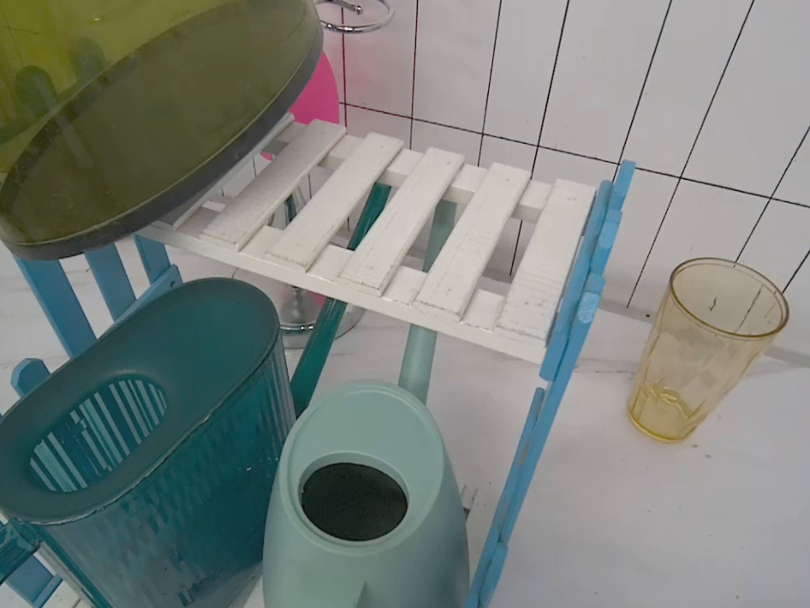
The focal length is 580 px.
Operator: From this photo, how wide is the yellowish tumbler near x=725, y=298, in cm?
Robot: around 8 centimeters
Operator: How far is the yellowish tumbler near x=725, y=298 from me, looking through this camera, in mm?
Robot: around 465 millimeters
